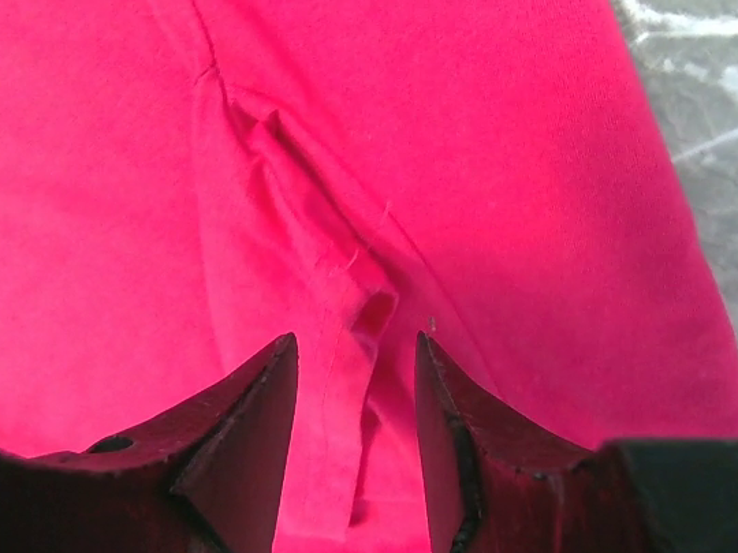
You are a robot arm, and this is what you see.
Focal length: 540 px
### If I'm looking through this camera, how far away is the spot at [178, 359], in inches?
I'd say 8.4 inches.

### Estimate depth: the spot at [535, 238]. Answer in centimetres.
Around 14.7 centimetres.

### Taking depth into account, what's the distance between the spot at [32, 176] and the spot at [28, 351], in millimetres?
Approximately 87 millimetres.

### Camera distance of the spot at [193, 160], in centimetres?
It's 16.7 centimetres away.

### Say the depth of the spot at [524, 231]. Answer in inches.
Depth: 5.8 inches.

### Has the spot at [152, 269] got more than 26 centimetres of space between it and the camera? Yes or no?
no

